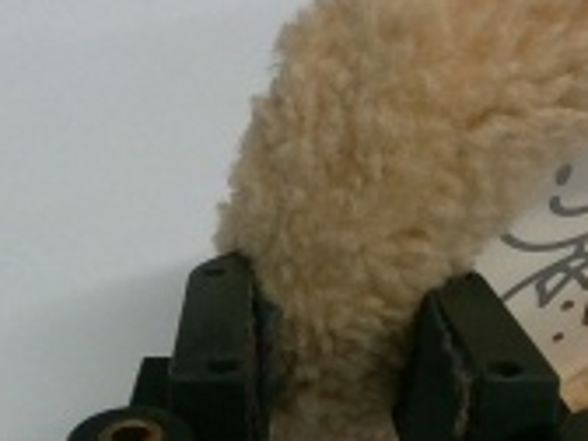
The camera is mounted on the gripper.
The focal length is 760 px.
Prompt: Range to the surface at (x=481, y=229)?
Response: It's roughly 0.092 metres from the lens.

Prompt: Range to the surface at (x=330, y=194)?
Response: It's roughly 0.092 metres from the lens.

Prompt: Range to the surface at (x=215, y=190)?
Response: It's roughly 0.222 metres from the lens.

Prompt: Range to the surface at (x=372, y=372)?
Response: It's roughly 0.098 metres from the lens.

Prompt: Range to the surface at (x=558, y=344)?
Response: It's roughly 0.137 metres from the lens.

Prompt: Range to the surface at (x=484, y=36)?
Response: It's roughly 0.085 metres from the lens.

